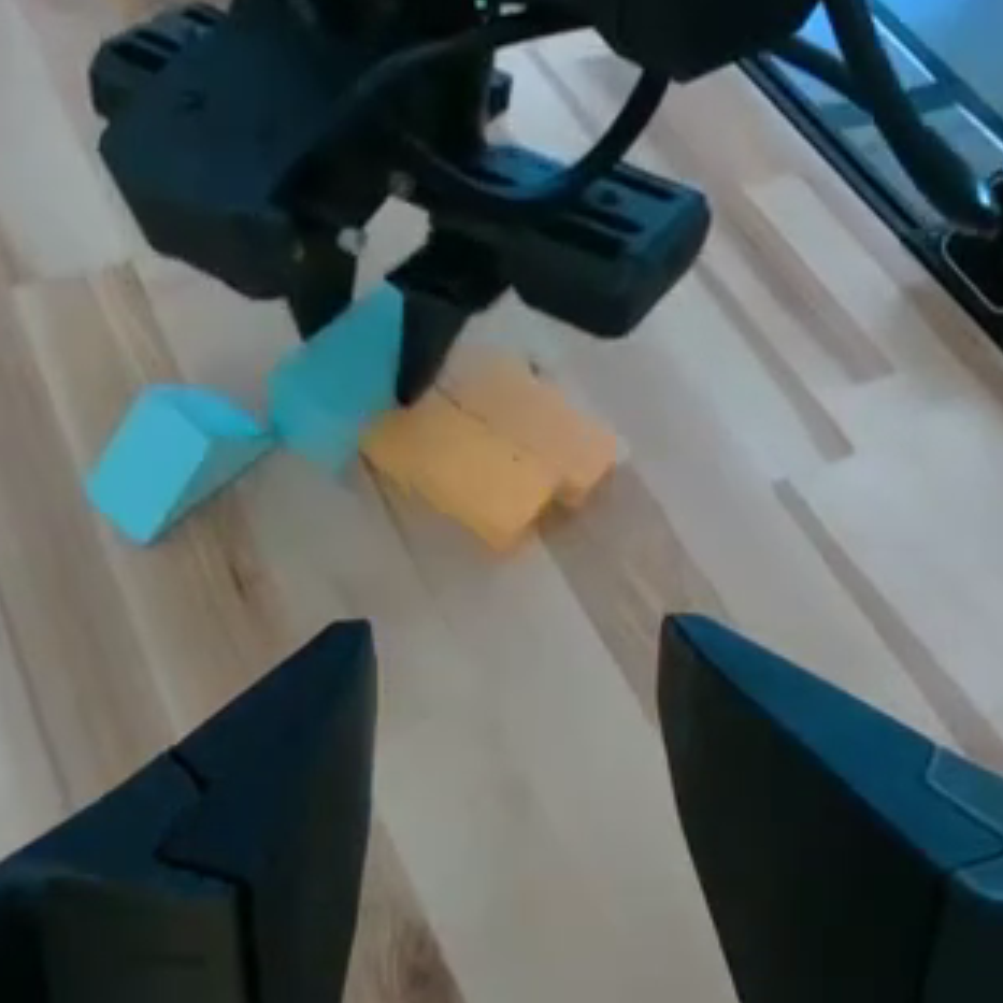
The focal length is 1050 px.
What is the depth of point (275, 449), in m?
0.35
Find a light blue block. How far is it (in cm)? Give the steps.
Location: (333, 378)
Opposite edges: (309, 342), (392, 408)
Apparent span = √((392 - 309)² + (408 - 342)²) = 106 px
True span ≈ 3.4 cm
Depth = focal length · true span / apparent span = 1050 · 3.4 / 106 = 33.7 cm
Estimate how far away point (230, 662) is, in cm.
30.8
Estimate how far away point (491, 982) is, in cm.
27.1
